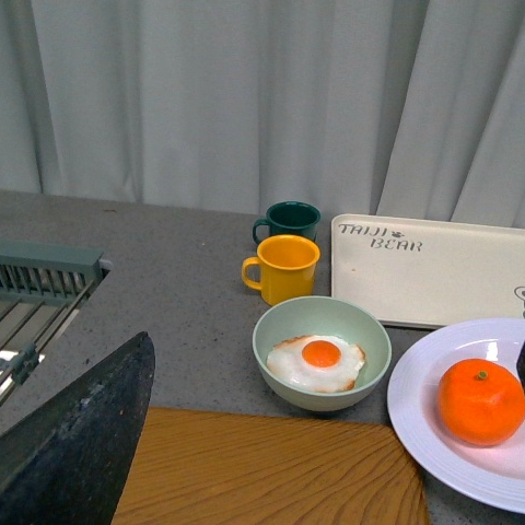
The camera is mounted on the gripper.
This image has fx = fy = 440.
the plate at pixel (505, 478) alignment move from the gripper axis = Right 16.6cm and down 26.0cm.
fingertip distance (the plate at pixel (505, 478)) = 33.9cm.
